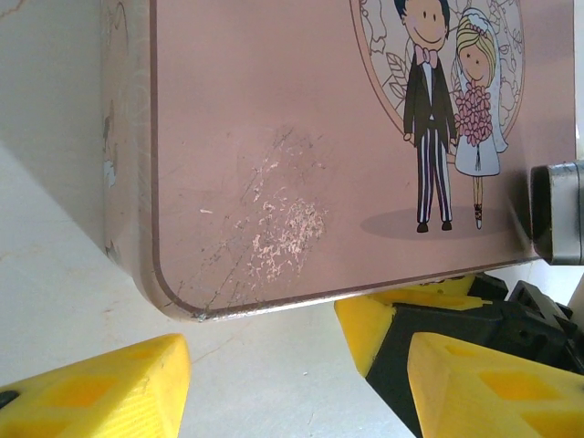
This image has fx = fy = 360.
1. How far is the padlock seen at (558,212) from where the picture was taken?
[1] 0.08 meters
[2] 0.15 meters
2
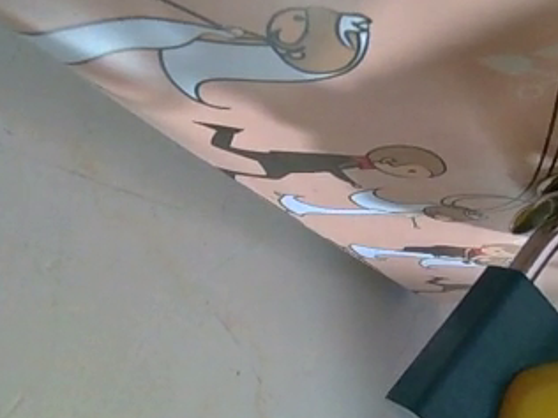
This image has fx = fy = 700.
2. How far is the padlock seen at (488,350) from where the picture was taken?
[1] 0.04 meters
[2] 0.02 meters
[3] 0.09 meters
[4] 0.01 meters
3
